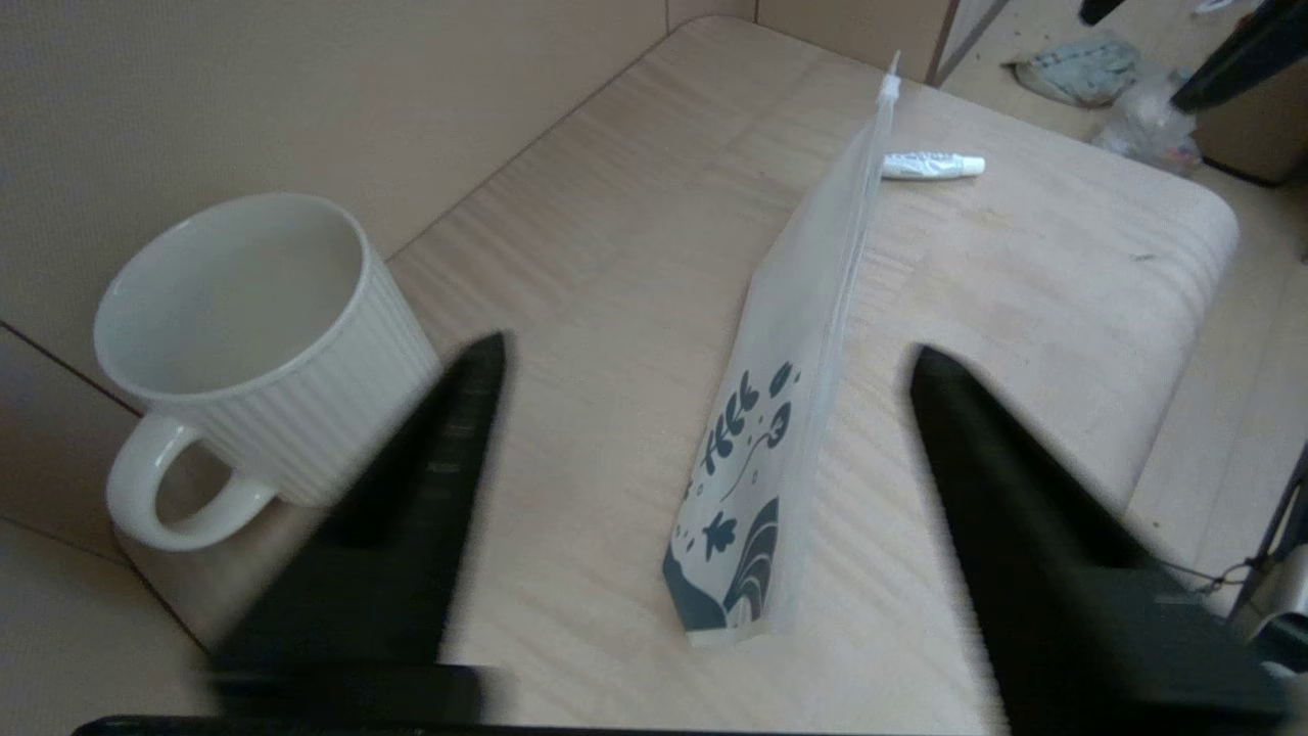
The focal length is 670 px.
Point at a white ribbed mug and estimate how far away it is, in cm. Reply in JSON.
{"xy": [261, 338], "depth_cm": 26.7}
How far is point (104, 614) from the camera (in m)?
0.252
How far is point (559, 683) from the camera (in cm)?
24.2
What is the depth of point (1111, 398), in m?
0.293
